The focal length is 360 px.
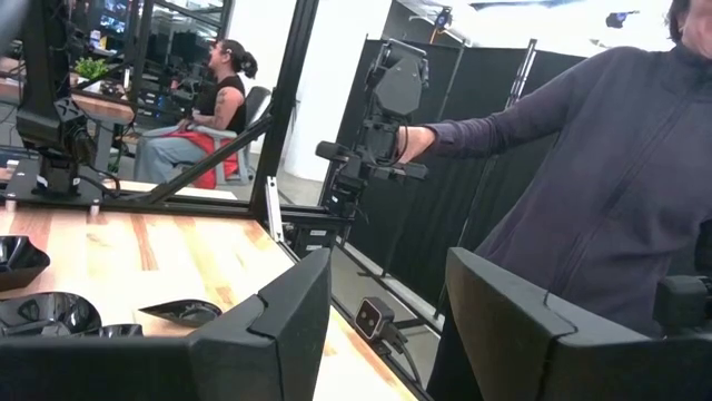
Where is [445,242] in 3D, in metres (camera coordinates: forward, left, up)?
(2.187, -0.527, -0.236)

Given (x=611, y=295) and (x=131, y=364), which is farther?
(x=611, y=295)

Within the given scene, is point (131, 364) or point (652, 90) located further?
point (652, 90)

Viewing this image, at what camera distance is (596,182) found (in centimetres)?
55.3

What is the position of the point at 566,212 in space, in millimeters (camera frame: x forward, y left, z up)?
(577, -336, -14)

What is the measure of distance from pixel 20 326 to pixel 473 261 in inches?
16.74

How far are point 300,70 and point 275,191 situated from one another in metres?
0.26

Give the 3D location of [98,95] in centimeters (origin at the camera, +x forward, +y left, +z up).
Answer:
(168.8, 123.3, 51.2)

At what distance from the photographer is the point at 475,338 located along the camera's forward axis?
87 millimetres

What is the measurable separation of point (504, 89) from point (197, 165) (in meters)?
1.72

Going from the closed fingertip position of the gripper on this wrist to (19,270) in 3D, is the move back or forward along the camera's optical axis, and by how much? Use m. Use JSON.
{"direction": "forward", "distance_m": 0.280}

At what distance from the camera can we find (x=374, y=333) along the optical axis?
0.49 m

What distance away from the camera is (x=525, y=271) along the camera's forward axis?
60.8 cm

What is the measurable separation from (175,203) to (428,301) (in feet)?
5.97

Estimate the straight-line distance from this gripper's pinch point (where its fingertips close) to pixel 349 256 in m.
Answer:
2.72

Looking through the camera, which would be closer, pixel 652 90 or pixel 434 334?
pixel 652 90

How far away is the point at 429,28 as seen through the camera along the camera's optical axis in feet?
11.64

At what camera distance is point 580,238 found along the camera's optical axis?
0.56 m

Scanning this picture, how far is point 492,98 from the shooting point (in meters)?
1.98

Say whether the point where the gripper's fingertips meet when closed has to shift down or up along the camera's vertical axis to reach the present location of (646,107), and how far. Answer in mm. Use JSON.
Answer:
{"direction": "up", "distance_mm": 162}

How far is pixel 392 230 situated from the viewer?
2537mm

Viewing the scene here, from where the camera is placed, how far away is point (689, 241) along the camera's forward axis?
500mm

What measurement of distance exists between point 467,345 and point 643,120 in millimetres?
609

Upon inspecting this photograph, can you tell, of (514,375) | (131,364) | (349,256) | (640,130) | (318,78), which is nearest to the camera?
(131,364)

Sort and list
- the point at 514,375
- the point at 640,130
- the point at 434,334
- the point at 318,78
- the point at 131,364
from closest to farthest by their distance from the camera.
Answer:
1. the point at 131,364
2. the point at 514,375
3. the point at 640,130
4. the point at 434,334
5. the point at 318,78

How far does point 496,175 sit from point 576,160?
144.6 cm

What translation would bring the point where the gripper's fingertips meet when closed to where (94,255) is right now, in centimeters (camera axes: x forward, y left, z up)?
(40.2, 39.0, -5.6)
